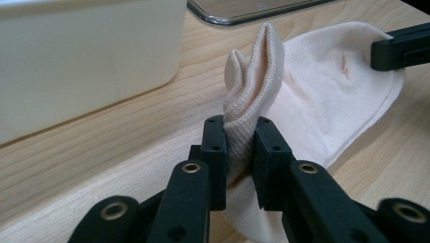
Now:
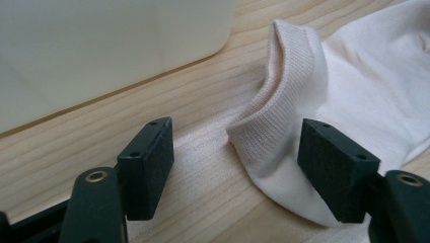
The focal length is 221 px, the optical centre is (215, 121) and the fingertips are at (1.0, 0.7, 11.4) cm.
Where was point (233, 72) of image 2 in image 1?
[181, 99]
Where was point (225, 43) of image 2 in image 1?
[174, 74]
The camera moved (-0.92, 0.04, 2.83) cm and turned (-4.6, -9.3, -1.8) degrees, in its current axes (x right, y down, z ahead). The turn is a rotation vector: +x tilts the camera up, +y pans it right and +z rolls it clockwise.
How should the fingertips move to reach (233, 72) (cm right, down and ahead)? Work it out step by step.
Match in image 1: (181, 99)
Lens distortion: small
With the camera's turn undone = (181, 99) rotated by (4.6, 9.3, 1.8) degrees = (218, 81)
Parallax in x = 218 − 233 = -15 px
Pixels from centre = 218 − 215 = 3 px
Depth = (focal length × move right − pixels from centre × move ahead) / parallax = (221 × (-0.92) − 3 × 2.83) / (-15) = (-203.32 − 8.49) / (-15) = -211.81 / (-15) = 14.1 cm
Right of the camera = (x − centre x) × depth / focal length = (233 − 215) × 14.1 / 221 = 1.1 cm
Down from the camera = (y − centre y) × depth / focal length = (72 − 121) × 14.1 / 221 = -3.1 cm
Offset = (right, down, depth) − fingertips = (1.1, -3.1, 14.1) − (1.0, 0.7, 11.4) = (0.1, -3.8, 2.7) cm
Between the fingers? no
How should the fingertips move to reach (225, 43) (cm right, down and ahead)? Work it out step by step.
Match in image 1: (174, 74)
Lens distortion: small
With the camera's turn undone = (174, 74) rotated by (4.6, 9.3, 1.8) degrees = (212, 55)
Parallax in x = 212 − 225 = -13 px
Pixels from centre = 212 − 215 = -3 px
Depth = (focal length × move right − pixels from centre × move ahead) / parallax = (221 × (-0.92) − (-3) × 2.83) / (-13) = (-203.32 − (-8.49)) / (-13) = -194.83 / (-13) = 15.0 cm
Right of the camera = (x − centre x) × depth / focal length = (225 − 215) × 15.0 / 221 = 0.7 cm
Down from the camera = (y − centre y) × depth / focal length = (43 − 121) × 15.0 / 221 = -5.3 cm
Offset = (right, down, depth) − fingertips = (0.7, -5.3, 15.0) − (1.0, 0.7, 11.4) = (-0.3, -6.0, 3.6) cm
Between the fingers? no
